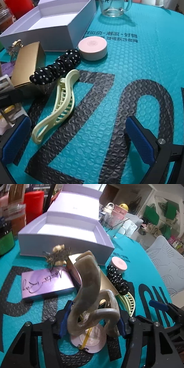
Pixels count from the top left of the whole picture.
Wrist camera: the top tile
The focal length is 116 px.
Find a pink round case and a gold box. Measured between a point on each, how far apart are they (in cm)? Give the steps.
Pink round case: at (92, 47), depth ≈ 18.1 cm
Gold box: at (28, 64), depth ≈ 16.5 cm
Difference across the image ≈ 10.5 cm
Depth difference = 18.1 - 16.5 = 1.6 cm
Total distance = √(difference across the image² + depth difference²) = √(10.5² + 1.6²) = 10.6 cm
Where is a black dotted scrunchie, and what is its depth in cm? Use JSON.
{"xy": [60, 66], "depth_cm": 16.3}
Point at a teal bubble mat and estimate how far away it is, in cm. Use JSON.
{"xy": [146, 66], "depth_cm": 16.3}
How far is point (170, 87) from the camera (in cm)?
13.3
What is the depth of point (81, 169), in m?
0.10
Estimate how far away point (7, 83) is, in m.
0.13
